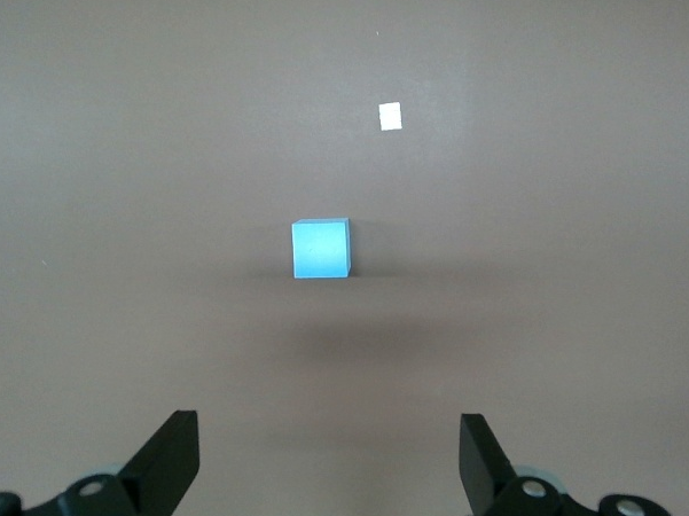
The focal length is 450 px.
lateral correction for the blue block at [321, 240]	left
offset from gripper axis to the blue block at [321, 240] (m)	0.03 to the left; 0.05 up
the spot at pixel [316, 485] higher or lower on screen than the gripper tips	lower
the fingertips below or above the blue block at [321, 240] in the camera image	below
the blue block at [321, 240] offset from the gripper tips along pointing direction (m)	0.32
